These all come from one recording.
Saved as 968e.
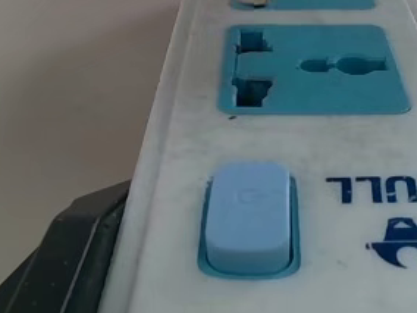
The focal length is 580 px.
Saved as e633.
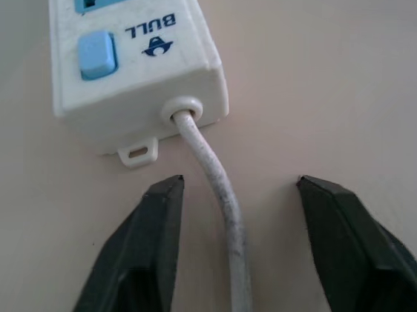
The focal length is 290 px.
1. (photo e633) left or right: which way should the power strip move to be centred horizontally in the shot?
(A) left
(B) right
B
